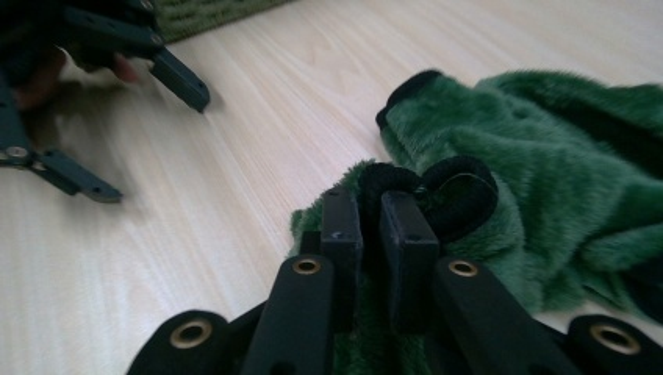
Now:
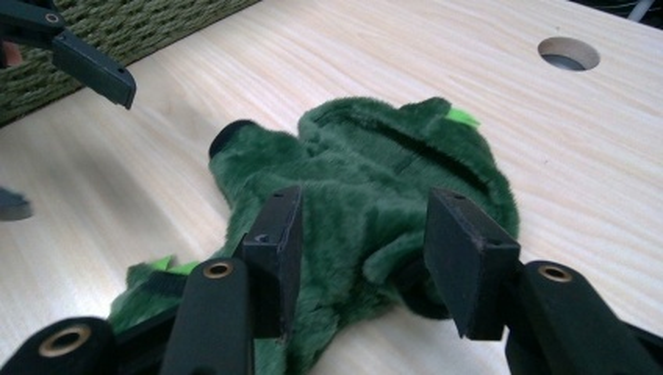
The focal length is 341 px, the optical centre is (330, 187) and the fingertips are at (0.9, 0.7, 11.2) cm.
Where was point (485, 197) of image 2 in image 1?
out of view
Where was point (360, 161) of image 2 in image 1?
[568, 137]
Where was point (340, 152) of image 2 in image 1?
[543, 123]
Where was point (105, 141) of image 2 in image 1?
[247, 81]
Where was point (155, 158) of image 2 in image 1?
[299, 105]
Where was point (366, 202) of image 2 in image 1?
[622, 174]
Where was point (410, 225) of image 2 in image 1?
out of view
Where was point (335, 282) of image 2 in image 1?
[561, 254]
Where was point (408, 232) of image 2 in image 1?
out of view
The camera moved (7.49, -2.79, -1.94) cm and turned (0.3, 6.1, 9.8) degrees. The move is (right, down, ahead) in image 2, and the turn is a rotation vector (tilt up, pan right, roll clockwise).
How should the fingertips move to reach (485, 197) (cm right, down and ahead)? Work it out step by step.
Same point in image 1: out of view, so can't triangulate
Estimated depth ≈ 19.3 cm
Right of the camera = (x − centre x) × depth / focal length = (485 − 330) × 19.3 / 341 = 8.8 cm
Down from the camera = (y − centre y) × depth / focal length = (197 − 187) × 19.3 / 341 = 0.6 cm
Offset = (right, down, depth) − fingertips = (8.8, 0.6, 19.3) − (0.9, 0.7, 11.2) = (7.9, -0.1, 8.1) cm
Would the fingertips close on that exact spot? no
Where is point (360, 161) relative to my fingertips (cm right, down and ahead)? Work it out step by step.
Same point in image 1: (568, 137)
Lens distortion: small
Corrected for the turn = (568, 137) rotated by (-0.3, -6.1, -9.8) degrees = (507, 108)
Disparity in x = 507 − 360 = 147 px
Pixels from centre = 507 − 330 = 177 px
Depth = (focal length × move right − pixels from centre × move ahead) / disparity = (341 × 7.49 − 177 × (-1.94)) / 147 = (2554.09 − (-343.38)) / 147 = 2897.47 / 147 = 19.7 cm
Right of the camera = (x − centre x) × depth / focal length = (360 − 330) × 19.7 / 341 = 1.7 cm
Down from the camera = (y − centre y) × depth / focal length = (161 − 187) × 19.7 / 341 = -1.5 cm
Offset = (right, down, depth) − fingertips = (1.7, -1.5, 19.7) − (0.9, 0.7, 11.2) = (0.8, -2.2, 8.5) cm
Would the fingertips close on that exact spot? no
